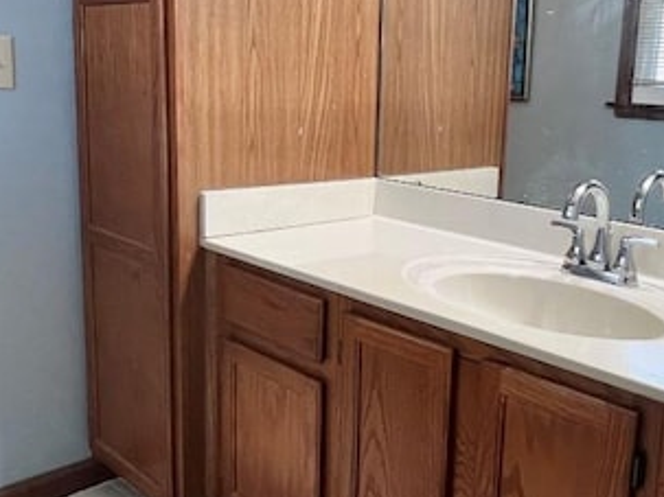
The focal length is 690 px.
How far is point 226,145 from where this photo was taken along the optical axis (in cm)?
152

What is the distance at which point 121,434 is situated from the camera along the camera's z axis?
180cm

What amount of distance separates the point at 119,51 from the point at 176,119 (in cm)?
25

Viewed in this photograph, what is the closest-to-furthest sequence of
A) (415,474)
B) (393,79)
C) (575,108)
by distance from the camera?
(415,474) < (575,108) < (393,79)

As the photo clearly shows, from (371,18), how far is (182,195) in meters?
0.69

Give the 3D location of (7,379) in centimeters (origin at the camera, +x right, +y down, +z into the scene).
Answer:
(-81, 32, 174)

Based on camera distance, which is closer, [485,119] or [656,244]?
[656,244]

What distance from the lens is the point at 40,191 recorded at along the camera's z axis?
1693mm

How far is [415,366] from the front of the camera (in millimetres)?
1206

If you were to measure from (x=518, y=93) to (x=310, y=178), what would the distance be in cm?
53

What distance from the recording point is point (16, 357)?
175 centimetres

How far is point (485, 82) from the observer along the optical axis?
5.50 feet

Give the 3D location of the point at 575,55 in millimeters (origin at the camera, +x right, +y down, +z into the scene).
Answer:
(525, -423, 1487)

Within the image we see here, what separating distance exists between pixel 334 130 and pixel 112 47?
0.57 meters

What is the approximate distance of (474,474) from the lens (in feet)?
3.80

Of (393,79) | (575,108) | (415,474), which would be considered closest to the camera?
(415,474)

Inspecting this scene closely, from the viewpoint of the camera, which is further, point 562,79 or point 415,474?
point 562,79

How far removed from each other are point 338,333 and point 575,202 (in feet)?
1.72

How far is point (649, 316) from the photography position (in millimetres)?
1241

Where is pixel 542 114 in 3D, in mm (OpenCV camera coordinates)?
(470, -307, 1556)

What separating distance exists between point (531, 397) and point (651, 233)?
514 millimetres

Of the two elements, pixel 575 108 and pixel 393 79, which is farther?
pixel 393 79

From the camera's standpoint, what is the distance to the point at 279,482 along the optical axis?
1514 mm
